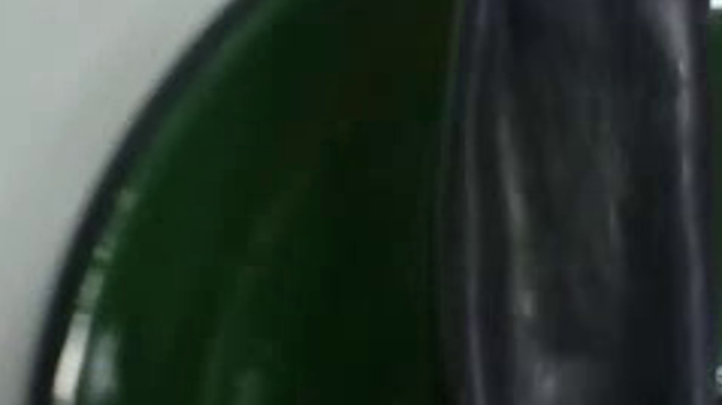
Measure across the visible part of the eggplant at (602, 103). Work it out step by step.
Real size: about 2.3 cm
Opposite edges: (457, 101), (705, 105)
Size in pixels = sqrt((705 - 457)^2 + (105 - 101)^2) = 248 px
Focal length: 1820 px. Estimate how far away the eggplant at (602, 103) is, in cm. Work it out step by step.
Depth = focal length * real size / size in pixels = 1820 * 2.3 / 248 = 16.9 cm
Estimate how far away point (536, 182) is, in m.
0.171
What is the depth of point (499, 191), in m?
0.171
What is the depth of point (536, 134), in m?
0.172
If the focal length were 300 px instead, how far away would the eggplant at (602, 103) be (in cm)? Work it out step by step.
Depth = focal length * real size / size in pixels = 300 * 2.3 / 248 = 2.8 cm
